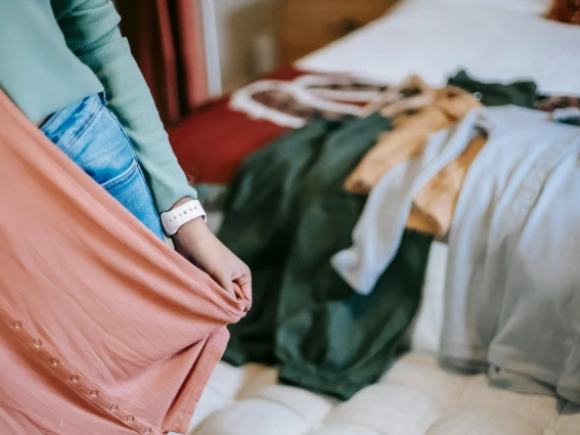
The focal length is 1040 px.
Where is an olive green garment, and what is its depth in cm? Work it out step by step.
Position in the image: (301, 269)
Opposite edges: (297, 130), (333, 394)
Apparent span = √((333 - 297)² + (394 - 130)²) = 266 px
Actual span ≈ 55.0 cm
Depth = focal length · actual span / apparent span = 1040 · 55.0 / 266 = 215.0 cm
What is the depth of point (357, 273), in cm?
203.0
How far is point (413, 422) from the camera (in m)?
1.848
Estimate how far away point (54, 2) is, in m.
1.363
